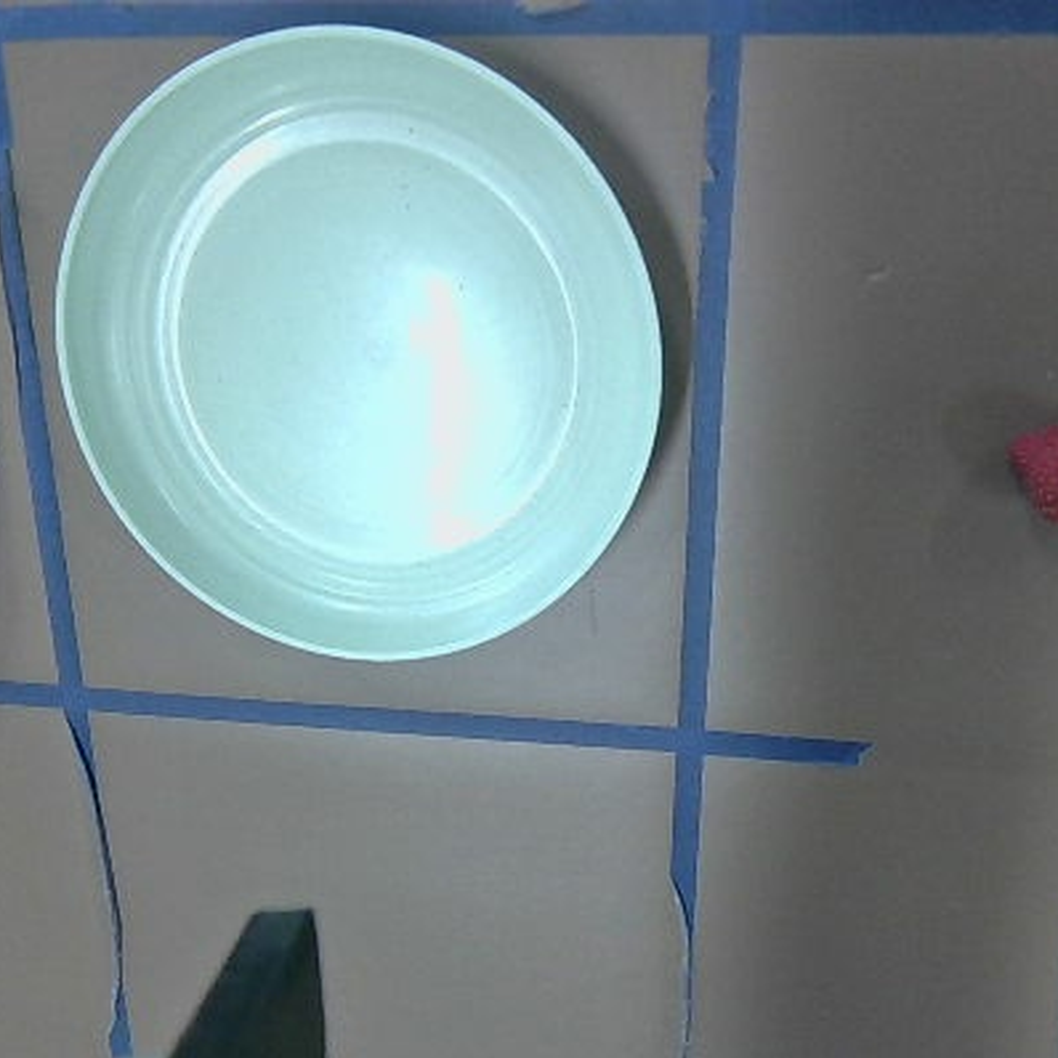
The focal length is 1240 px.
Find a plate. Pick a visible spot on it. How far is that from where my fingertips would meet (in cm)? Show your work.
Where the fingertips would meet: pixel (689, 935), depth ≈ 15.9 cm
Plate: pixel (357, 317), depth ≈ 40.3 cm
Ahead = object depth - fingertip depth = 40.3 - 15.9 = 24.4 cm
Right of the fingertips ≈ -9.0 cm
Down from the fingertips ≈ -14.1 cm
Straight-line distance = sqrt(ahead^2 + right^2 + down^2) = sqrt(24.4^2 + (-9.0)^2 + (-14.1)^2) = 29.6 cm
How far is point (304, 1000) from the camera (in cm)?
13.6
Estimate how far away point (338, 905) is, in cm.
49.2
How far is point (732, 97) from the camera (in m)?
0.37
